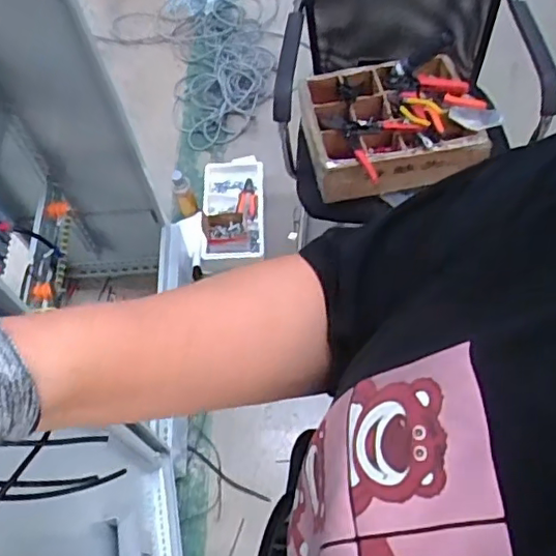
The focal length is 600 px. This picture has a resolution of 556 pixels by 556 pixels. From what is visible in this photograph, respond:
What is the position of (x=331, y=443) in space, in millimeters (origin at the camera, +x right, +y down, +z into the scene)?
(25, 77, 279)

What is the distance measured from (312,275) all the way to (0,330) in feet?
0.608

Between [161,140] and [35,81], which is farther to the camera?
[161,140]

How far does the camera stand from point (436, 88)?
120.8cm

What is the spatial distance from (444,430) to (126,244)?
4.586 ft

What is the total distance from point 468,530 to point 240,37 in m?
2.003

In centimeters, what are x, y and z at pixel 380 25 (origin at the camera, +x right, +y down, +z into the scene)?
(21.8, -53.7, 126.1)

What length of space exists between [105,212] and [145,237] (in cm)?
14.3

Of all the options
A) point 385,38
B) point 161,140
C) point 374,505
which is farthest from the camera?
point 161,140

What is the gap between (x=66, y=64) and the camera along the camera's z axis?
1037mm

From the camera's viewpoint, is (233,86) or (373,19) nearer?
(373,19)

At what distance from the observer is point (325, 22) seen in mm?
1214

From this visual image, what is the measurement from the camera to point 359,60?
4.543 ft

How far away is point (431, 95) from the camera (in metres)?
1.192

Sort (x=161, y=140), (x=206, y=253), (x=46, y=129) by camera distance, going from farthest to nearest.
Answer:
(x=161, y=140) > (x=206, y=253) > (x=46, y=129)

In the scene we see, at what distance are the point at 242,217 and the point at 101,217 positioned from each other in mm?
365

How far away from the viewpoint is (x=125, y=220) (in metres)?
1.474

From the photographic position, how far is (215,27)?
79.96 inches

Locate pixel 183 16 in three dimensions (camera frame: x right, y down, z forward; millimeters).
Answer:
(-330, -917, 2078)

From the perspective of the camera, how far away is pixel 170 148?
1793mm

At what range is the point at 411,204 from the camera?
13.01 inches

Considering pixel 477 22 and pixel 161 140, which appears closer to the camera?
pixel 477 22

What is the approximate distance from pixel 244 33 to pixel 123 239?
0.914m
